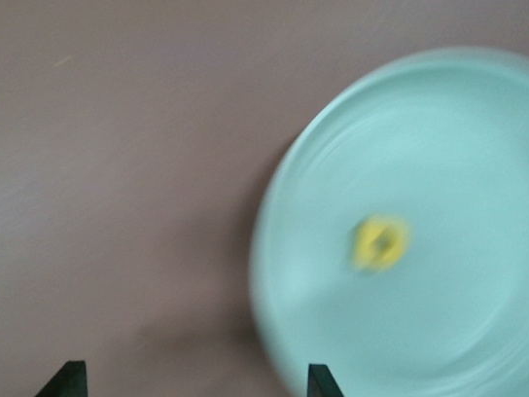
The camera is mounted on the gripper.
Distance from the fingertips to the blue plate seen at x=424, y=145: 16.6 cm.
